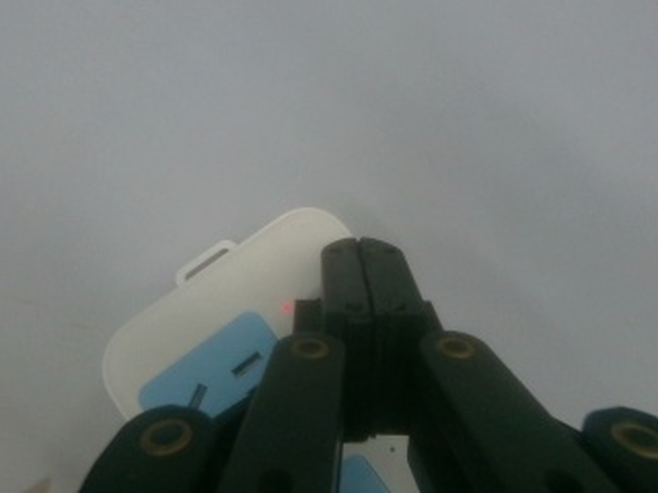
please estimate depth for the power strip @ (212,317)
Answer in a sentence. It's about 0.110 m away.
Determine whether the spot at pixel (5,432) or the spot at pixel (486,33) is closer to the camera. Tell me briefly. The spot at pixel (5,432).
Length of the straight line joining the spot at pixel (486,33) and the spot at pixel (613,296)? Answer in a sentence. My estimate is 0.106 m.
Give the depth of the spot at pixel (422,157) relative to the camera. Answer in a sentence. The spot at pixel (422,157) sits about 0.157 m away.
Estimate depth: the spot at pixel (5,274). Tell me briefly. Around 0.133 m.
Please estimate how far the spot at pixel (422,157) lies from the power strip @ (212,317). Tell me briefly. Somewhere around 0.092 m.
